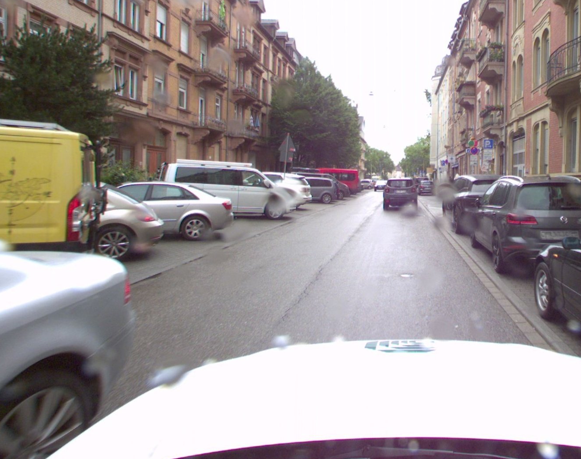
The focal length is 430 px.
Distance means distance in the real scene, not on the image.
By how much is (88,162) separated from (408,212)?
15421mm

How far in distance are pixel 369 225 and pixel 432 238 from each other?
3565 mm

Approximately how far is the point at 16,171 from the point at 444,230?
9932 mm

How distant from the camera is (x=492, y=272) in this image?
21.0 feet

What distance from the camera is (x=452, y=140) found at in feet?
141

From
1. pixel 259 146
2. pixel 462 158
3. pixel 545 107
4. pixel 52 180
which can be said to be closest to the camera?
pixel 52 180

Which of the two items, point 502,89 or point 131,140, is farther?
point 131,140

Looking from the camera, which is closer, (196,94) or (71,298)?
(71,298)

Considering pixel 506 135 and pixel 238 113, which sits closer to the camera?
pixel 506 135

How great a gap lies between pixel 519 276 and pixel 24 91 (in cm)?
1534

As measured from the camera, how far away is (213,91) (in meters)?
33.4

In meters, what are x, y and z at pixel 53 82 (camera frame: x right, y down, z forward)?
(-6.87, -4.45, 14.50)

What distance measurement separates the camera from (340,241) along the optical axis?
10.8 m

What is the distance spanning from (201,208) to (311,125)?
30.0 meters

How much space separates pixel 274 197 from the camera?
16.7 meters

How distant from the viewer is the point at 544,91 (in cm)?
1246

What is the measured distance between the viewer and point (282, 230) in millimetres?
13579

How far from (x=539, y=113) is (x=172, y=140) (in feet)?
71.7

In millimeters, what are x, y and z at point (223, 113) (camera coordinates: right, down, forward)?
(-5054, -9284, 35853)

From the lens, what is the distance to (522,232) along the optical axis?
19.3 ft

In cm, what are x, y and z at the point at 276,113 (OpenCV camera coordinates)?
(-115, -1141, 4302)

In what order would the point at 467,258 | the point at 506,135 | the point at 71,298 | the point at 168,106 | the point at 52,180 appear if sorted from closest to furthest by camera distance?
the point at 71,298
the point at 52,180
the point at 467,258
the point at 506,135
the point at 168,106

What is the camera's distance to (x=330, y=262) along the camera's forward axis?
8.12m
